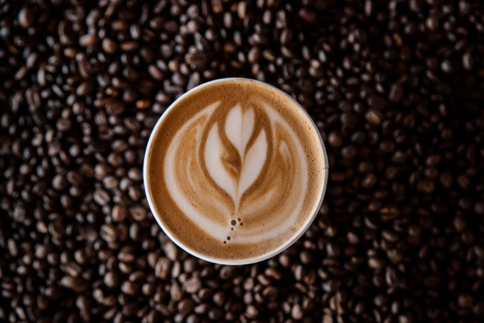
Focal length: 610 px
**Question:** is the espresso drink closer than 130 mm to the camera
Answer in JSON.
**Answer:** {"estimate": false}

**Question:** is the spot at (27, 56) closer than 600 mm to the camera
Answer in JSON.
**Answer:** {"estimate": true}

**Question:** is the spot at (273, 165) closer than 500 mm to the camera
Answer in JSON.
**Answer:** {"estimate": true}

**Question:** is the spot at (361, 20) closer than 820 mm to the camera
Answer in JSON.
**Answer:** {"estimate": true}

